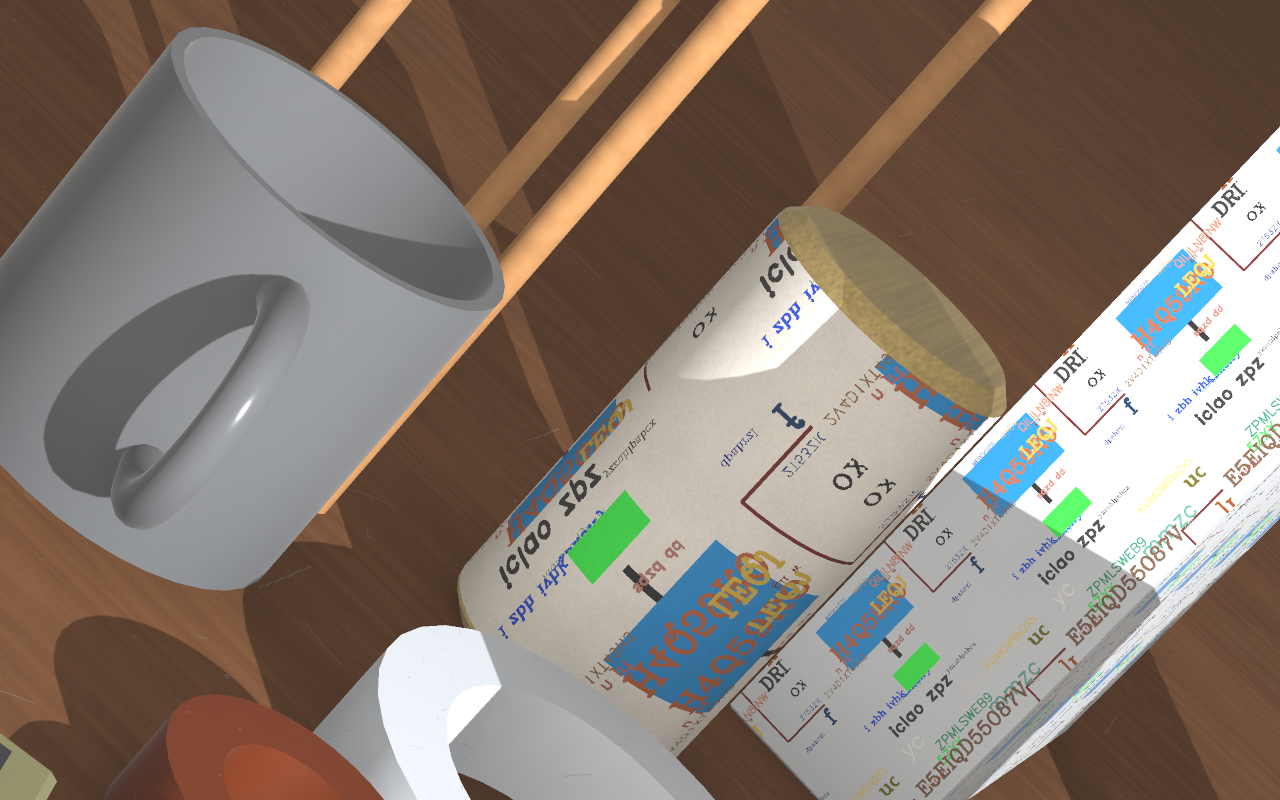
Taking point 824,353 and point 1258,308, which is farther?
point 1258,308

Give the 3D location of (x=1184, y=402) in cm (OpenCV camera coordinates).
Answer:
(12.9, 0.1, 68.1)

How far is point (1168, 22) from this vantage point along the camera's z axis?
300.0cm

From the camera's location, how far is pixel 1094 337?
0.688 m

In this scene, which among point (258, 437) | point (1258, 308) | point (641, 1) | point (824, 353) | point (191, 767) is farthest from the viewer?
point (641, 1)

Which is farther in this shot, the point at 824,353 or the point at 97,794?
the point at 824,353

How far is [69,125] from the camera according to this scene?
2.370ft

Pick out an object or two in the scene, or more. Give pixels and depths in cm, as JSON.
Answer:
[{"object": "can", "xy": [739, 474], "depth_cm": 61.7}]

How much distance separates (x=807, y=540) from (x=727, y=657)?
1.36 inches

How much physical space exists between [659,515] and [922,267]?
26.39 inches

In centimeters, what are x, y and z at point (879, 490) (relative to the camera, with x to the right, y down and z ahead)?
(5.2, 1.9, 62.1)

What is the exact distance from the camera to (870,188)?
1330 millimetres

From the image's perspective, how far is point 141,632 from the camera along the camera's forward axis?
552 millimetres

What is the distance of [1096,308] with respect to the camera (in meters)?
1.489

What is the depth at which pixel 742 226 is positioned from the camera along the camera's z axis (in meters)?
1.112

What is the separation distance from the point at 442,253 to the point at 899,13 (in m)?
1.217

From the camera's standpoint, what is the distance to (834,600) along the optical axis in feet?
2.347

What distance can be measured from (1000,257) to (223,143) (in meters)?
0.911
